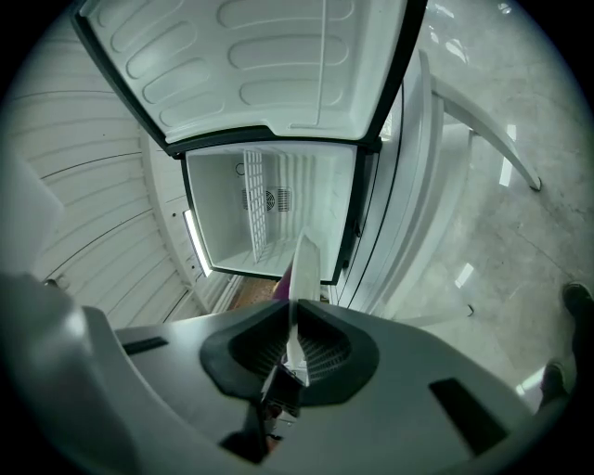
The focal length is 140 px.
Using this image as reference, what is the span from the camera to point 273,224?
23.04 inches

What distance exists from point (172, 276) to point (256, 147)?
2.50 meters

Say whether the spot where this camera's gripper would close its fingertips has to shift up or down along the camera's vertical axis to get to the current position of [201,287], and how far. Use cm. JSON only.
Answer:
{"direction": "down", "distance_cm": 100.0}

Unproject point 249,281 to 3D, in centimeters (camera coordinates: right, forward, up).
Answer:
(-127.0, 357.0, -128.5)

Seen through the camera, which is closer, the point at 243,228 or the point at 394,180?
the point at 394,180

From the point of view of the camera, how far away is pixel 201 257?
2.01m

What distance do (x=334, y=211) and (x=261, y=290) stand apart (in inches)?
134.98

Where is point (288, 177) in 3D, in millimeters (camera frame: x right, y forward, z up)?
(-30, 493, 207)

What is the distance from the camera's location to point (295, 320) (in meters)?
0.10

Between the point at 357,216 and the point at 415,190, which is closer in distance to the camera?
the point at 415,190

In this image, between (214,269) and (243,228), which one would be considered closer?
(214,269)

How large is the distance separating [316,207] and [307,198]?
51 mm

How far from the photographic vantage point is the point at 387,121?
0.20 meters

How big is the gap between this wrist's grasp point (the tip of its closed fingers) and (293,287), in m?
0.01

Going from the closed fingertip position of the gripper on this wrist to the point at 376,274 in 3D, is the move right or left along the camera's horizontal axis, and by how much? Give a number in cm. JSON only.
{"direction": "right", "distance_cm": 17.3}

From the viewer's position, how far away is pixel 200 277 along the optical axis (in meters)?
2.34

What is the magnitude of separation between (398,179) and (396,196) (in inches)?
1.11

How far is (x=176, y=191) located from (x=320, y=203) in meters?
2.29

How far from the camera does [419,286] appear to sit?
18.1 centimetres

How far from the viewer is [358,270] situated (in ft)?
1.13

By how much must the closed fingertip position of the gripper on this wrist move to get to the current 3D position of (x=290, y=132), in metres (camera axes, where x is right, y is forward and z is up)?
(0.000, 0.063, 0.194)

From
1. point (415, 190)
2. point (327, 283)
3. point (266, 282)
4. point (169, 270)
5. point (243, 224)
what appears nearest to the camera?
point (415, 190)

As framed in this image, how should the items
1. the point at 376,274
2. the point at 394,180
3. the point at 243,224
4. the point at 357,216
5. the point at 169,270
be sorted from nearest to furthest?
the point at 394,180
the point at 376,274
the point at 357,216
the point at 243,224
the point at 169,270

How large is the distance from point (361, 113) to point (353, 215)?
0.22 meters

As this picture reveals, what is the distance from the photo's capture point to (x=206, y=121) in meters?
0.18

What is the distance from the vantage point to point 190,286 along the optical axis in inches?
78.52

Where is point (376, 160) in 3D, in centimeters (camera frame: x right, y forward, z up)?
(17.4, 26.1, 15.9)
